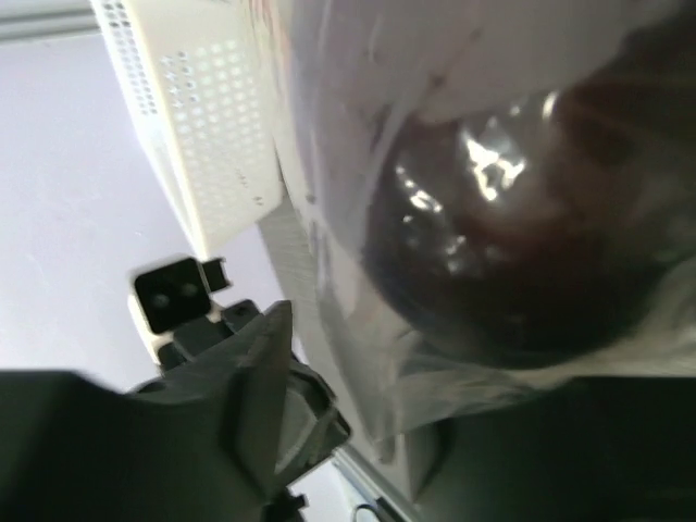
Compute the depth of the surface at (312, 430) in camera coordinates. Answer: 17.2 centimetres
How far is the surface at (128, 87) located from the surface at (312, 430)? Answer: 56.4 centimetres
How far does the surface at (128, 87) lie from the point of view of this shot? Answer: 56.1 centimetres
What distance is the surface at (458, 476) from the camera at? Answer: 6.4 centimetres
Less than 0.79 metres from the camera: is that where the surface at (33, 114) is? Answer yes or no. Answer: yes
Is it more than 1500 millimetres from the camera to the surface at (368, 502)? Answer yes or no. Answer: no
